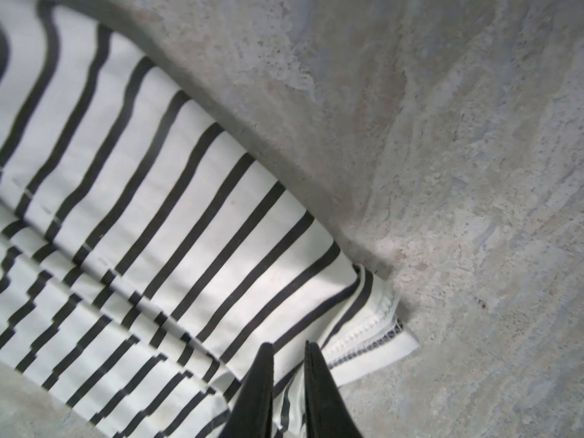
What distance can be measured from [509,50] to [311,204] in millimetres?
101

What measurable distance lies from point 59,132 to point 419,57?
0.545ft

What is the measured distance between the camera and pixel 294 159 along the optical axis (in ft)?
0.386

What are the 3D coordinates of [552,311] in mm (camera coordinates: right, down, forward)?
(140, 47, 136)

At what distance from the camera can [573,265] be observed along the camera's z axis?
12.8 centimetres

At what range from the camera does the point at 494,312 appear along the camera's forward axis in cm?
13.7

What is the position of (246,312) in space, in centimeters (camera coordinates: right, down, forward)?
(-2.5, 4.8, 13.5)

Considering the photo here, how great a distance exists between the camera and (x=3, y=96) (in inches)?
4.34

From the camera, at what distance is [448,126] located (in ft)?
0.365

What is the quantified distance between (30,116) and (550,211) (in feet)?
0.821

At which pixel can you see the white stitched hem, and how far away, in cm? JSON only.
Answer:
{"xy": [371, 333], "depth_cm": 12.8}

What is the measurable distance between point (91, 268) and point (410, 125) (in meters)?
0.182

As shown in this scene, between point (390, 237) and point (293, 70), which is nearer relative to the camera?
point (293, 70)

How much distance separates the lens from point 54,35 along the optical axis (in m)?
0.103

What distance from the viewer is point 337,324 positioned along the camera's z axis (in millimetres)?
126

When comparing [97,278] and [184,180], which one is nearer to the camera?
[184,180]

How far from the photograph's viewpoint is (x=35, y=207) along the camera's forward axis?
127 mm

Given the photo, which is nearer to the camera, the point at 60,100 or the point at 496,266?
the point at 60,100
